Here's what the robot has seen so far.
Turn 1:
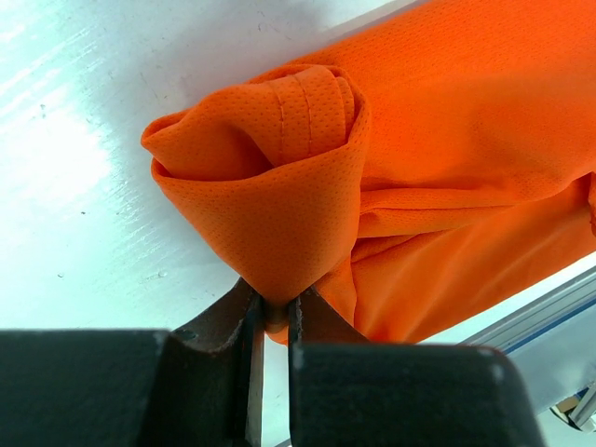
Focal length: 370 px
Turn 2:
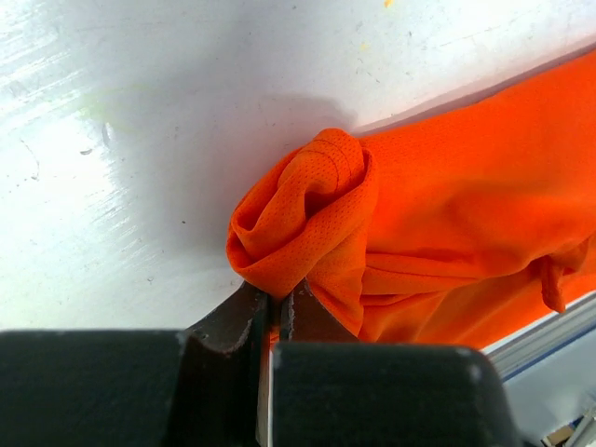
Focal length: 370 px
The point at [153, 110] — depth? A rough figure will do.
0.11 m.
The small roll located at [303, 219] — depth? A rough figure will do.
0.12 m.
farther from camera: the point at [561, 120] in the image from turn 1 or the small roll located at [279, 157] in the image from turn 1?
The point at [561, 120] in the image from turn 1.
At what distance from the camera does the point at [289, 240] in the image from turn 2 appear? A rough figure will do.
0.12 m.
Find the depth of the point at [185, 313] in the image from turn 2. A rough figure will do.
0.16 m.
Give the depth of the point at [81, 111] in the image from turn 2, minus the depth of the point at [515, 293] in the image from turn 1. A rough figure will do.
-0.14 m.
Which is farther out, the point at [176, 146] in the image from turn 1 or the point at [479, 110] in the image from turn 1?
The point at [479, 110] in the image from turn 1.
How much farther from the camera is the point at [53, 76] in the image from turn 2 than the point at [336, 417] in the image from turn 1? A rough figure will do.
0.06 m.
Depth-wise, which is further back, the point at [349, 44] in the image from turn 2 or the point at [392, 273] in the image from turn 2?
The point at [392, 273] in the image from turn 2.
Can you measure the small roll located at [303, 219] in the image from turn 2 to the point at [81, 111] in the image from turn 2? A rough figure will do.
0.07 m.
